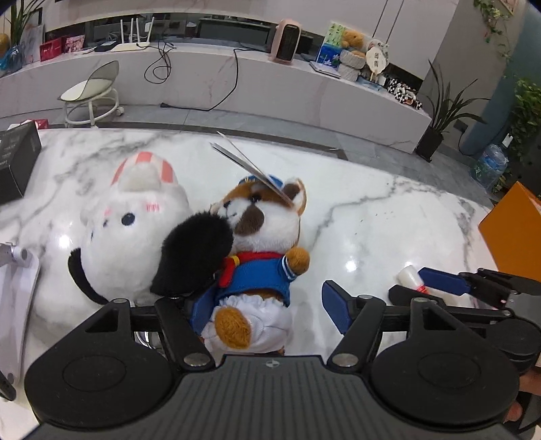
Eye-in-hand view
The vector from point column 344, row 247 to the bottle @ column 410, row 276 has a length of 7 cm.
Measured point to point, the blue jacket @ column 255, row 276 and the white stool @ column 94, row 91 are 117 cm apart.
In the depth comparison of the blue jacket @ column 255, row 276 and the marble table @ column 388, row 216, the closer one is the blue jacket.
